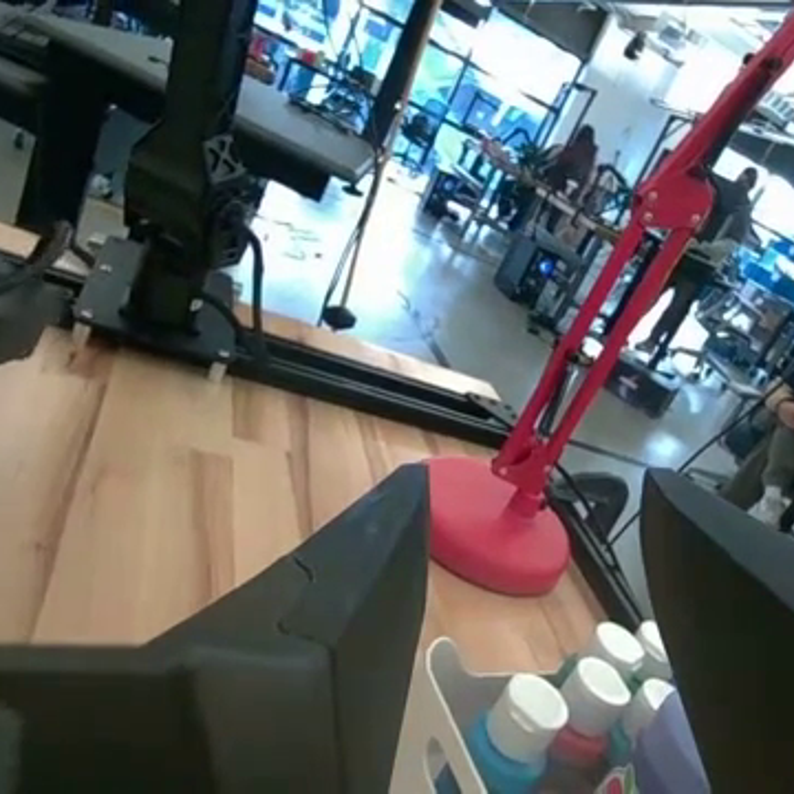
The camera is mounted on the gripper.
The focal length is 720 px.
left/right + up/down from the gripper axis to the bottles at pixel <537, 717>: 1.2 cm right, 15.6 cm down
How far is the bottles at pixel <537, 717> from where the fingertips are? ~19.7 cm
